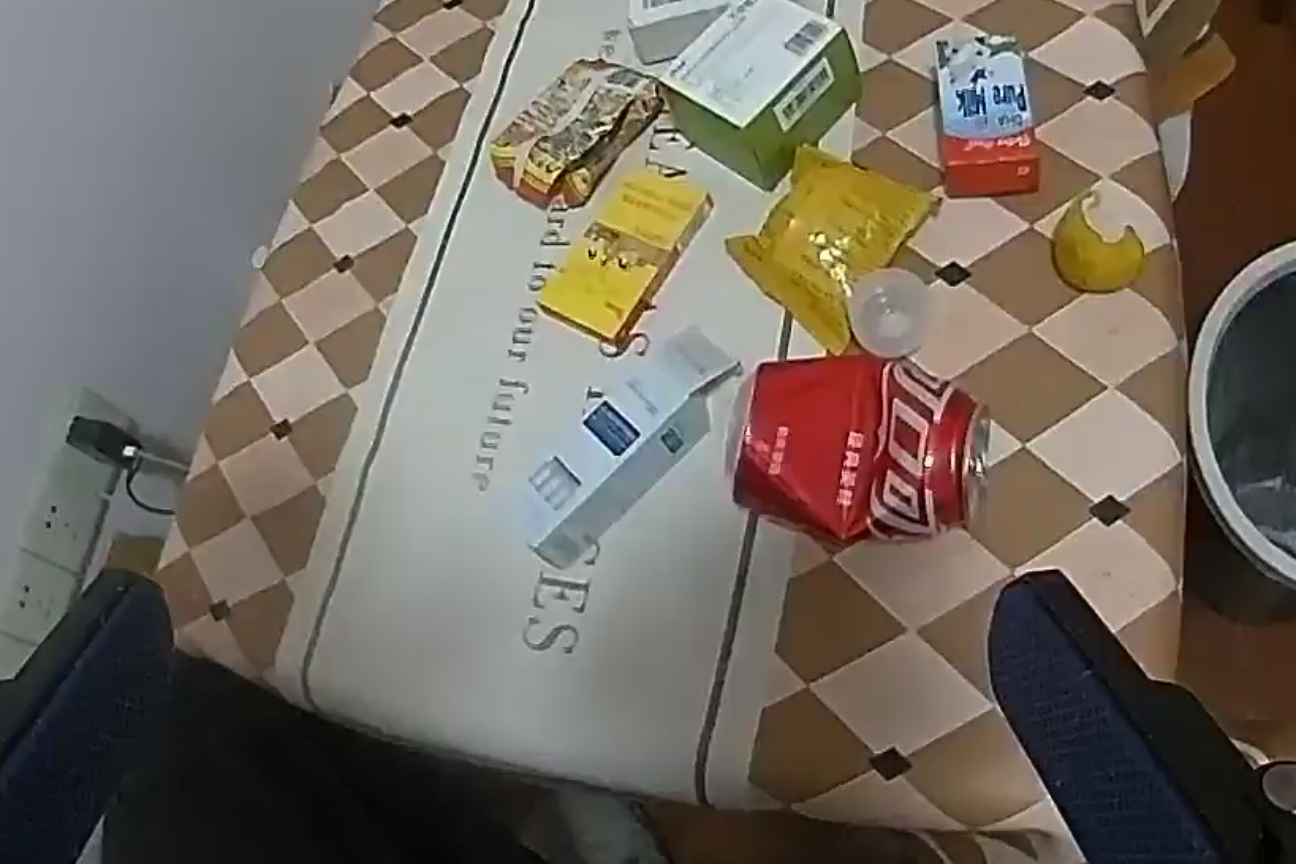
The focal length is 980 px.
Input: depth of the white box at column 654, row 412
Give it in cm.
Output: Approximately 45.4 cm.
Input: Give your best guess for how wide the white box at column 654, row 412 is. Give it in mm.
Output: I'd put it at 47 mm.
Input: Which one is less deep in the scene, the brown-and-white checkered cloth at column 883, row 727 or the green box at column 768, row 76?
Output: The brown-and-white checkered cloth is nearer.
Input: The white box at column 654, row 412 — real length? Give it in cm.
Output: It measures roughly 12.9 cm.
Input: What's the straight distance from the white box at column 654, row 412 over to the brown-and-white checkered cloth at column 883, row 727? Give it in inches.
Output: It's about 7.0 in.
